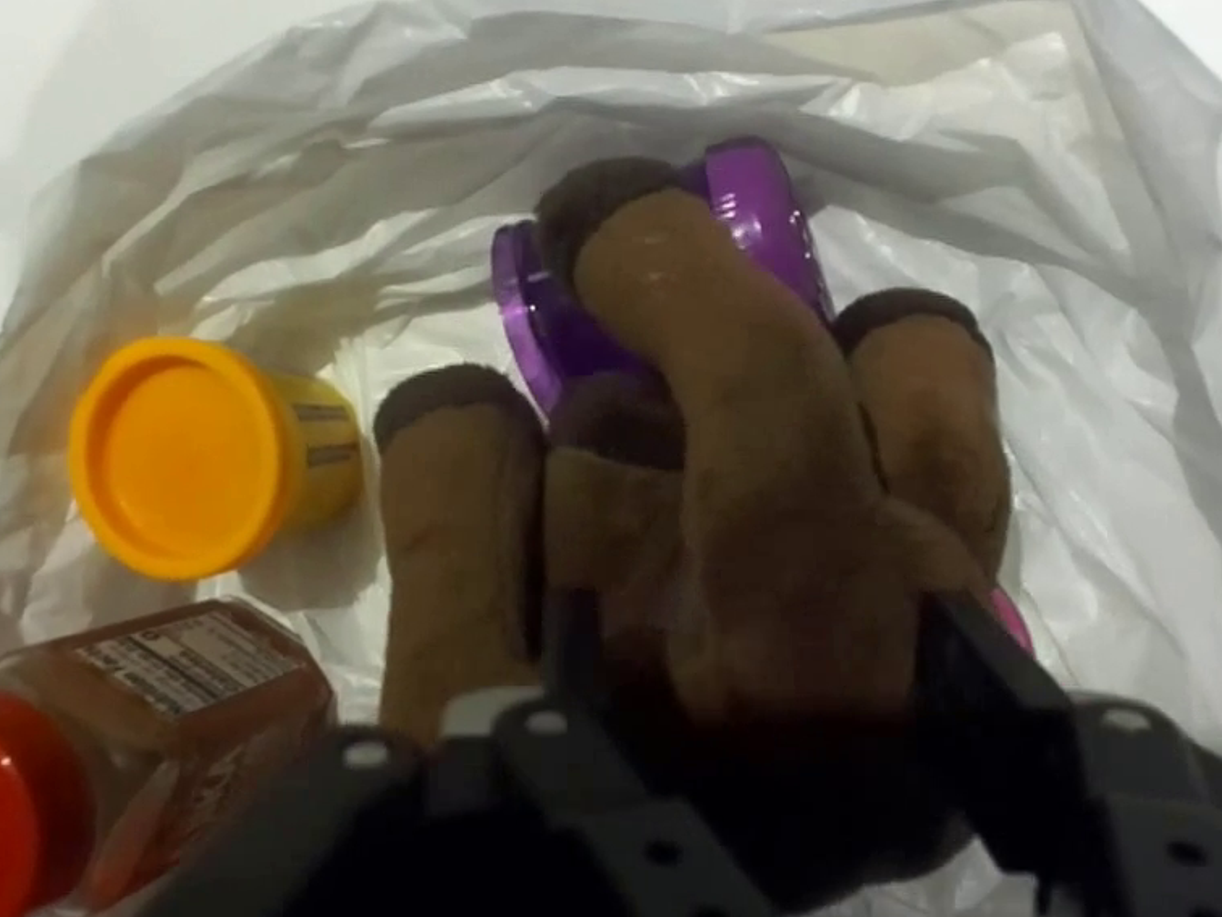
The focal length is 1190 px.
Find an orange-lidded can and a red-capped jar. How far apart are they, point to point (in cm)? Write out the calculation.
Orange-lidded can: at (178, 460), depth ≈ 24.9 cm
Red-capped jar: at (168, 760), depth ≈ 23.0 cm
Difference across the image ≈ 5.9 cm
Depth difference = 24.9 - 23.0 = 1.9 cm
Distance = √(difference across the image² + depth difference²) = √(5.9² + 1.9²) = 6.2 cm
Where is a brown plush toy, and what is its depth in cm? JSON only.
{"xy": [784, 445], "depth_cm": 16.9}
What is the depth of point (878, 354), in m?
0.207
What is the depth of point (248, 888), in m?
0.098
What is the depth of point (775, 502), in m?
0.166
